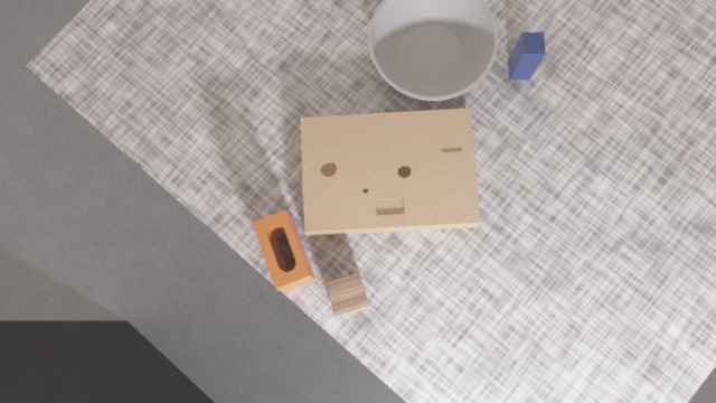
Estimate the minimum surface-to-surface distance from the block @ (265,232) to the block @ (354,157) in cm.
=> 0.7
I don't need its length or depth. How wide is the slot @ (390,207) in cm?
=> 1.5
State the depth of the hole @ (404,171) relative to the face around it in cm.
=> 1.0
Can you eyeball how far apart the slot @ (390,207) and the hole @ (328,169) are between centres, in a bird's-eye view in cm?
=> 6.9
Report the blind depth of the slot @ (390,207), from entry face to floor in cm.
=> 0.3
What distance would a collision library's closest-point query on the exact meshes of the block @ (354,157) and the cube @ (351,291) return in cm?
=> 4.0
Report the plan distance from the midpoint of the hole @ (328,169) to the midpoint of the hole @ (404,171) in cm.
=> 7.2
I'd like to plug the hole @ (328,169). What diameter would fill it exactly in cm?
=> 1.5
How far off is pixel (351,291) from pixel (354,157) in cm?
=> 12.8
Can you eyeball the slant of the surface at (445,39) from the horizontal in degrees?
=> 0
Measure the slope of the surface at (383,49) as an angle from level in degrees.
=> 50
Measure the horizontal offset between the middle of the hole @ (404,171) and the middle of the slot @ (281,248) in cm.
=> 13.5
